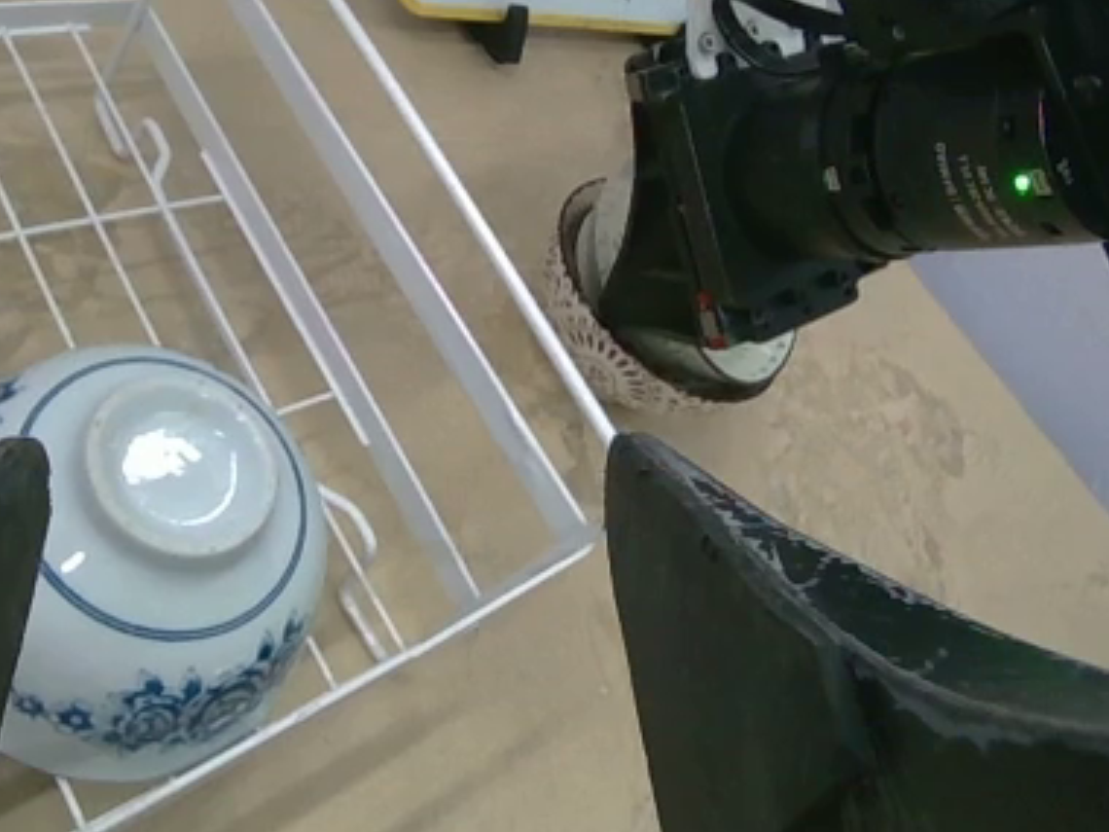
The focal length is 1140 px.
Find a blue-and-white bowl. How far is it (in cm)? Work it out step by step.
Position in the image: (188, 535)
Edge pixels: (74, 351), (203, 757)
Apparent size = √((203 − 74)² + (757 − 351)²) = 426 px
Real size ≈ 10.7 cm
Depth = focal length × real size ÷ apparent size = 1140 × 10.7 ÷ 426 = 28.6 cm
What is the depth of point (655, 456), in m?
0.133
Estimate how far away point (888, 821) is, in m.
0.068
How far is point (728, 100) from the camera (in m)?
0.352
